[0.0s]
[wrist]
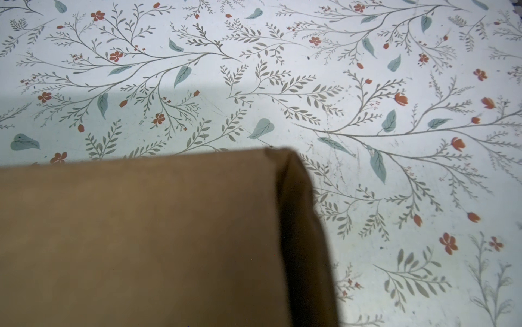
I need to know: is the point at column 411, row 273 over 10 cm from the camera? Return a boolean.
True

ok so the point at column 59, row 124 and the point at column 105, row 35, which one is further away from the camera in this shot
The point at column 105, row 35 is the farther one.

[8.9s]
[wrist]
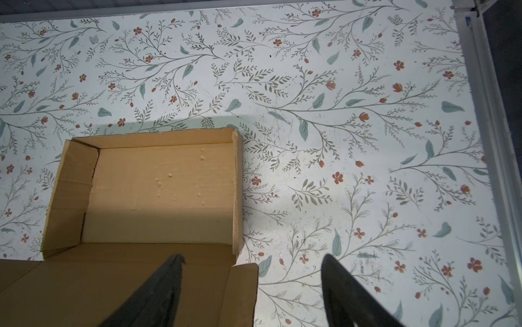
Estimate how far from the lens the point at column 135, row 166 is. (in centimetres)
32.5 cm from the camera.

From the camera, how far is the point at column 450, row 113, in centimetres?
28.6 cm from the camera.

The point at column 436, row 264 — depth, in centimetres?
Maybe 24.8 cm.

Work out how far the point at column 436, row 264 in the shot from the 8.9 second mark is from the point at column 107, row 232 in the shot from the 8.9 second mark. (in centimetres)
Roughly 49.6 cm.

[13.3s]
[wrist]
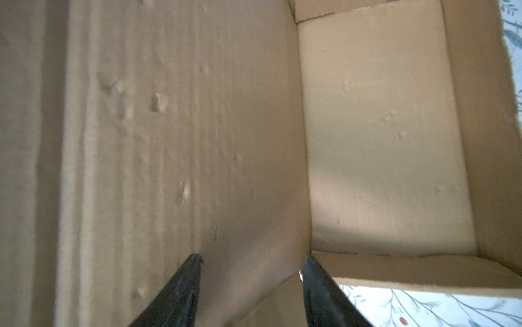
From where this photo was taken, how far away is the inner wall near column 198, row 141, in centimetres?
It's about 10.2 cm away.

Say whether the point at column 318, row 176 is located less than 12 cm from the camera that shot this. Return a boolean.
False

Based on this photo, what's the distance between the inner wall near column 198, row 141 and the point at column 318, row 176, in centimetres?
Roughly 16.7 cm in a straight line.

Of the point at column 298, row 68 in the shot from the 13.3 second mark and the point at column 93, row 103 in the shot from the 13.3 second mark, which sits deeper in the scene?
The point at column 298, row 68 in the shot from the 13.3 second mark is deeper.

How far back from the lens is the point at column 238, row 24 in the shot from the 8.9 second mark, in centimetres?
Close to 36.4 cm.

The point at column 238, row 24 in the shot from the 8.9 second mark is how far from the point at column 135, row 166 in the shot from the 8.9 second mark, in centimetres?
Around 32.0 cm, point to point.

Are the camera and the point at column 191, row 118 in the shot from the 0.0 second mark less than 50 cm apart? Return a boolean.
True

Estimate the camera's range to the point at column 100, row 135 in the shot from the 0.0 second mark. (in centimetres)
Depth: 20.1 cm.

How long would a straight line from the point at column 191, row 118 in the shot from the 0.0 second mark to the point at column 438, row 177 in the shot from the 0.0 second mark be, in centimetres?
That's roughly 27.4 cm.

